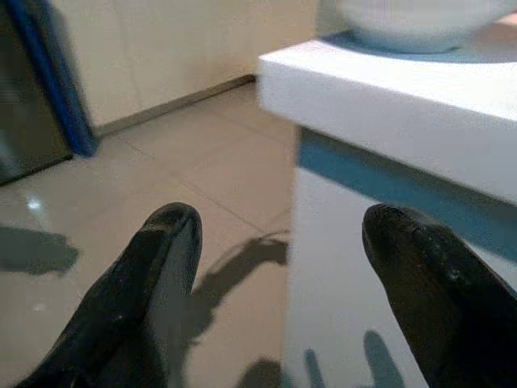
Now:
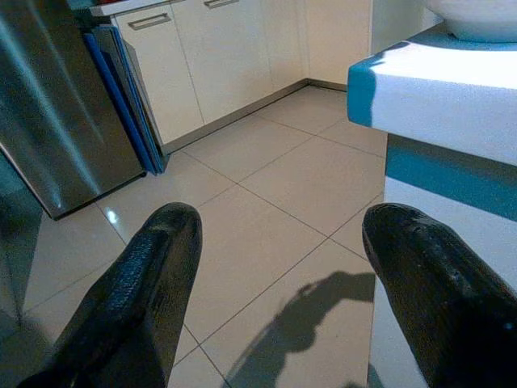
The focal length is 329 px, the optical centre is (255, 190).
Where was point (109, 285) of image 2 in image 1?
on the gripper
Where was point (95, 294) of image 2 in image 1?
on the gripper
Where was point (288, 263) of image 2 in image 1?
[221, 255]
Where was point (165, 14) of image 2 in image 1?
out of view
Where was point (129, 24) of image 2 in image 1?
out of view
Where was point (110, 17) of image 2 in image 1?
out of view
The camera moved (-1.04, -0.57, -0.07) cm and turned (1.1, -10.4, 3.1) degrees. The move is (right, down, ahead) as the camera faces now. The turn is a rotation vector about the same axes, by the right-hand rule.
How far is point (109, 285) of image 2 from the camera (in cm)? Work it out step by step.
Same point in image 1: it moves with the camera, so can't triangulate
Depth by eye ≈ 6.2 cm
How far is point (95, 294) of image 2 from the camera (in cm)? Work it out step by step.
Same point in image 1: it moves with the camera, so can't triangulate
Depth by eye ≈ 6.1 cm
